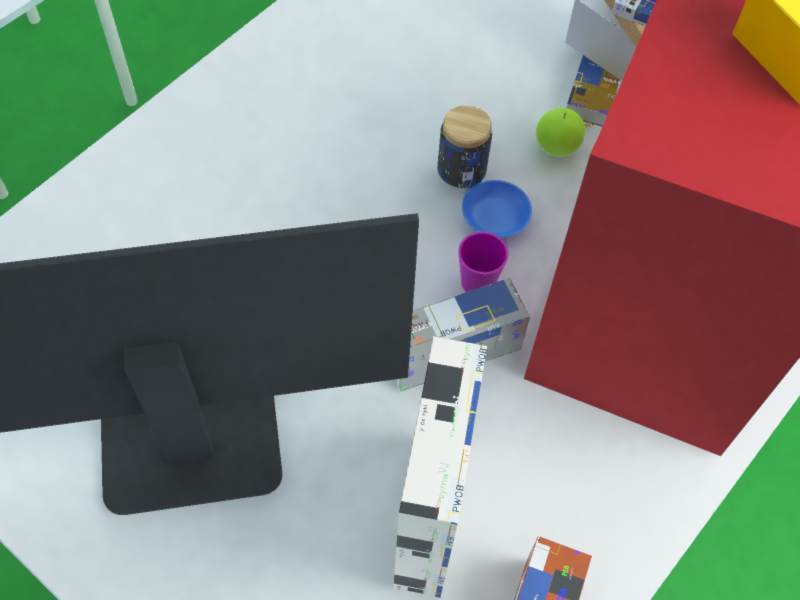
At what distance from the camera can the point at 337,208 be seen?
1.51 m

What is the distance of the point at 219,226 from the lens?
149.1 cm

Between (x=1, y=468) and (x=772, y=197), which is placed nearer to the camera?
(x=772, y=197)

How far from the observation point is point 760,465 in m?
2.12

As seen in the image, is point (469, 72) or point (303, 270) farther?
point (469, 72)

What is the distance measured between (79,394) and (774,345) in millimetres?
748

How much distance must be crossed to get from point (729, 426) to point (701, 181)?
42.7 centimetres

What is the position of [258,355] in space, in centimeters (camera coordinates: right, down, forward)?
(-15.4, 6.1, 114.6)

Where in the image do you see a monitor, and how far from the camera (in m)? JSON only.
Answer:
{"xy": [202, 348], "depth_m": 1.112}

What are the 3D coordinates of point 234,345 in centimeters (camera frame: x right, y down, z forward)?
(-17.6, 4.8, 111.8)

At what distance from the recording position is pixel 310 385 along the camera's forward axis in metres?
1.23

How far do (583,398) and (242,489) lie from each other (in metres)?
0.45

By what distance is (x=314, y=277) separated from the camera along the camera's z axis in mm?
1022

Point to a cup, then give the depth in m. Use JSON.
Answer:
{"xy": [481, 259], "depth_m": 1.446}

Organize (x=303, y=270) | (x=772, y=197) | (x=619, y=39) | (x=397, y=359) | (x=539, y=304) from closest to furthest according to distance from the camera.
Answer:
(x=772, y=197) < (x=303, y=270) < (x=397, y=359) < (x=539, y=304) < (x=619, y=39)

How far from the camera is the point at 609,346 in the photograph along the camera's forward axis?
48.34 inches

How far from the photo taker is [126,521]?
4.193ft

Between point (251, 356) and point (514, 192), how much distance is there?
0.54 m

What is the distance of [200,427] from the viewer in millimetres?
1223
